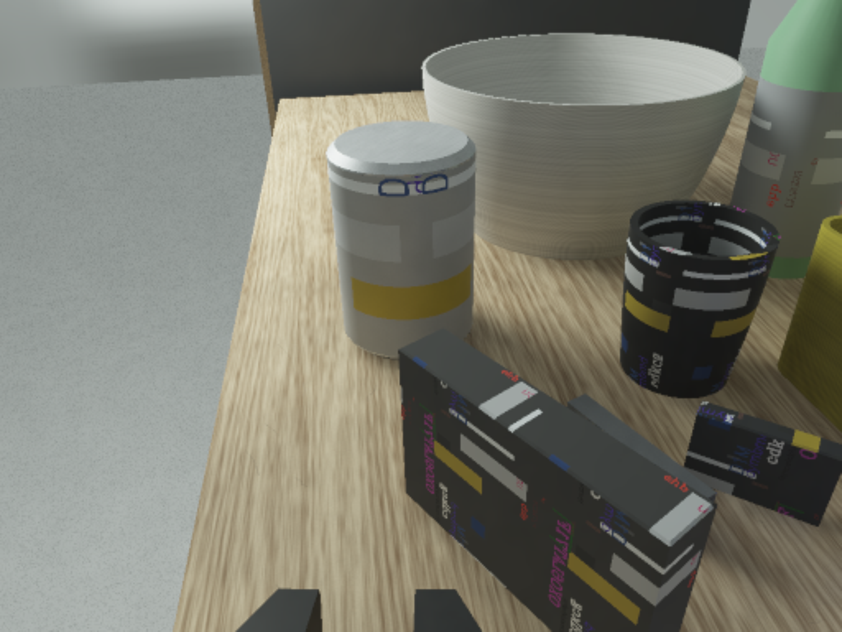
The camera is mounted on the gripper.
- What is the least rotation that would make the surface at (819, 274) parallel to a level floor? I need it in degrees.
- 90°
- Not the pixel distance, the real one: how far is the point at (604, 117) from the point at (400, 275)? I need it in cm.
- 15 centimeters
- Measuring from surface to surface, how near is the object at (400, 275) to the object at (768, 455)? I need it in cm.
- 13 centimeters
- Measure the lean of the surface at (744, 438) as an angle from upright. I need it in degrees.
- 1°
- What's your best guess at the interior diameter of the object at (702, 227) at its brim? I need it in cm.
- 6 centimeters
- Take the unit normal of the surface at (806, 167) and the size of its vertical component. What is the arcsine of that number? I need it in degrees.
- 0°
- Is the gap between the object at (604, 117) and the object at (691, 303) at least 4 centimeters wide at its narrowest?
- yes
